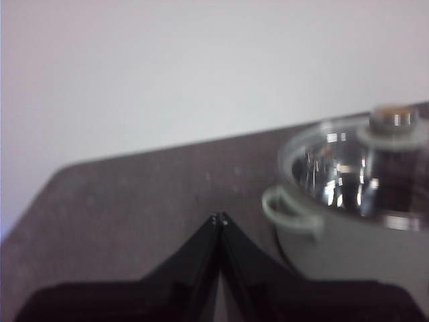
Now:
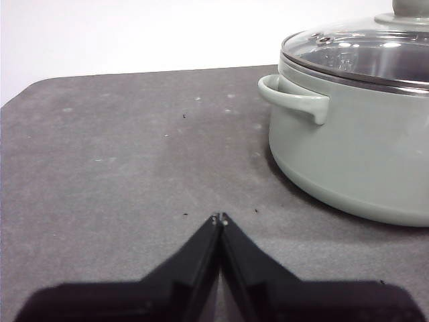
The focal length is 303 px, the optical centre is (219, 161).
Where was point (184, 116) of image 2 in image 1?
[196, 199]
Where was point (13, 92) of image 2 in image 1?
[38, 177]
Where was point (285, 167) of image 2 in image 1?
[293, 265]
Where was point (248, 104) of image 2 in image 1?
[254, 182]
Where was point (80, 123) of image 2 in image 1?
[103, 214]
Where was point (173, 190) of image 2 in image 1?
hidden
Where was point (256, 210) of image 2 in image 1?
hidden
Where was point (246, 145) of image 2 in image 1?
[256, 232]
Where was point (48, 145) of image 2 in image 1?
[77, 243]
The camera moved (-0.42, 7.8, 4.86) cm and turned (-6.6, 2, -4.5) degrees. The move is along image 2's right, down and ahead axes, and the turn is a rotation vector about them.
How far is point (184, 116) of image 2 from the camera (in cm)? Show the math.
In image 1: (196, 199)
Lens distortion: small
Corrected for the turn = (196, 199) rotated by (6.6, -2, 4.5) degrees = (184, 162)
Disparity in y = 162 - 116 = 46 px
Pixels from centre = 162 - 161 = 1 px
Depth = (focal length · move down - pixels from centre · move ahead) / disparity = (303 · 7.8 - 1 · 4.86) / 46 = (2363.4 - 4.86) / 46 = 2358.54 / 46 = 51.3 cm
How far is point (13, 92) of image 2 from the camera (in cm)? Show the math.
In image 1: (38, 177)
Lens distortion: small
Corrected for the turn = (38, 177) rotated by (6.6, -2, 4.5) degrees = (23, 127)
Disparity in y = 127 - 92 = 35 px
Pixels from centre = 127 - 161 = -34 px
Depth = (focal length · move down - pixels from centre · move ahead) / disparity = (303 · 7.8 - (-34) · 4.86) / 35 = (2363.4 - (-165.24)) / 35 = 2528.64 / 35 = 72.2 cm
